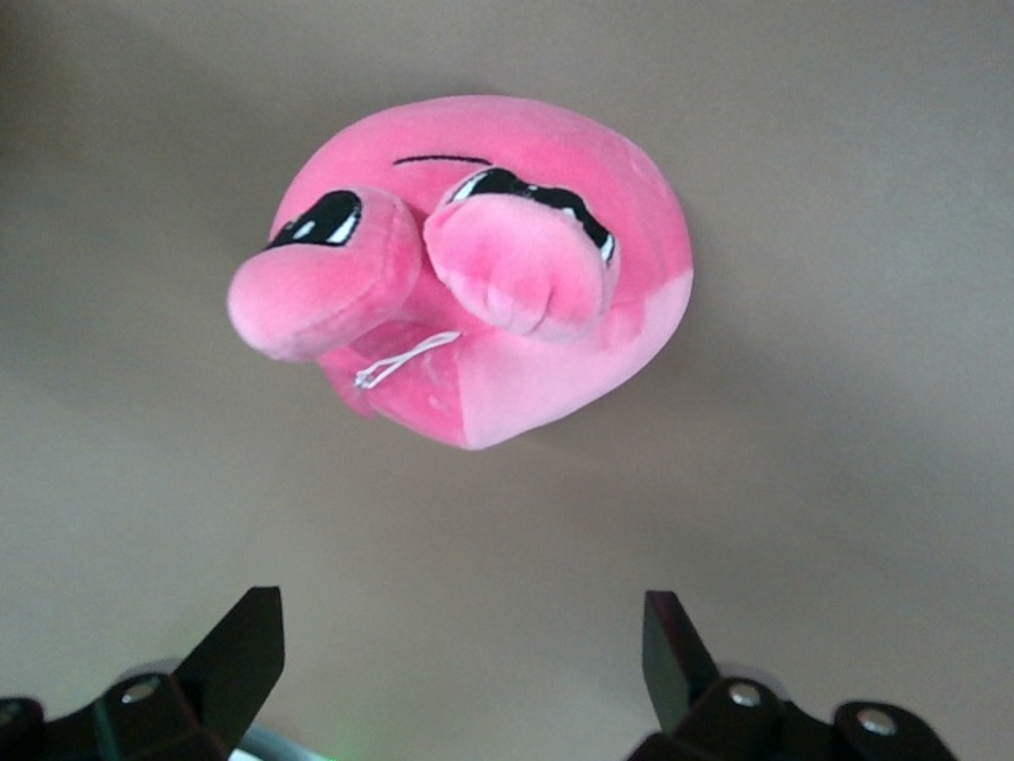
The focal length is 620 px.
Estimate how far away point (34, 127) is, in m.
0.353
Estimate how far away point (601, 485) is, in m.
0.393
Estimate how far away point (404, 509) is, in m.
0.421
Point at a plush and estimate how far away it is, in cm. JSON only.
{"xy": [477, 254], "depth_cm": 16.2}
